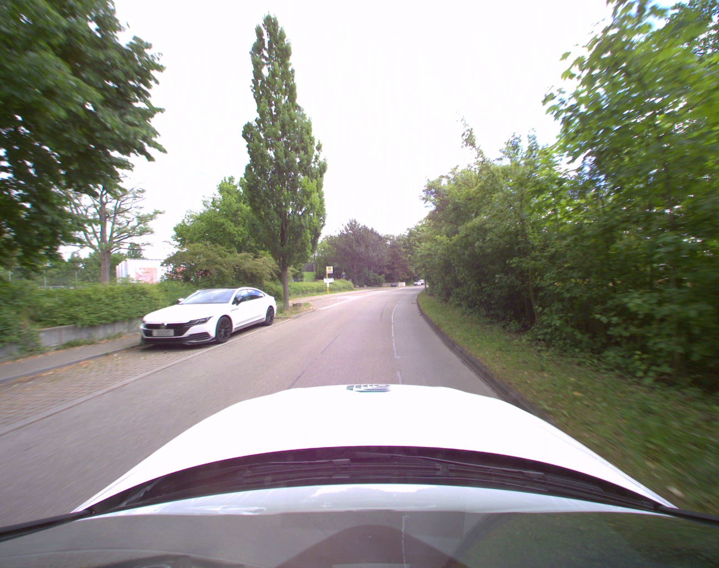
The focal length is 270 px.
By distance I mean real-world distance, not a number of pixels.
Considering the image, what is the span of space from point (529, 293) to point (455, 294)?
607 cm

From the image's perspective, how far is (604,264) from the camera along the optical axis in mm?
4204

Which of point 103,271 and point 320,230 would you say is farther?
point 103,271

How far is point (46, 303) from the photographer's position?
6.20m

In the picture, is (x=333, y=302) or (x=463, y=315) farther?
(x=333, y=302)

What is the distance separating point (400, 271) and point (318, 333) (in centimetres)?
6203

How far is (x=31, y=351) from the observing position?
5.64m

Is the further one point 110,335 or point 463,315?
point 463,315

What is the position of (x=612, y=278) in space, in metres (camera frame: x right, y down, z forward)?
(3.92, -0.06, 4.26)

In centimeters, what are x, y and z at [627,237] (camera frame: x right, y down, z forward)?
(345, -58, 354)

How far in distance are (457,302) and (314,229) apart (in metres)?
7.84

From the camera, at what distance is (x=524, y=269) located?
5786mm

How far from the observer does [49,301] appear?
21.0 feet

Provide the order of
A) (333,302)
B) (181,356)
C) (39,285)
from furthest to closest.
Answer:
(333,302)
(39,285)
(181,356)

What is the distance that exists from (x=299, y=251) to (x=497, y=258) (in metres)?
9.73

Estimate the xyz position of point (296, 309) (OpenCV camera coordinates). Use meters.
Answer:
(-3.51, 1.36, 13.89)

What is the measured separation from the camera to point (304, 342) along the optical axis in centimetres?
701

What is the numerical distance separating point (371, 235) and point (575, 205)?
56569mm

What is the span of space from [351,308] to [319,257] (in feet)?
198

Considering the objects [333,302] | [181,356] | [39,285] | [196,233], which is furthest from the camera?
[196,233]

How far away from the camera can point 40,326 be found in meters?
6.05

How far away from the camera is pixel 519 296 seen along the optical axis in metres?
8.12

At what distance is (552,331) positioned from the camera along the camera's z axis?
5563 mm
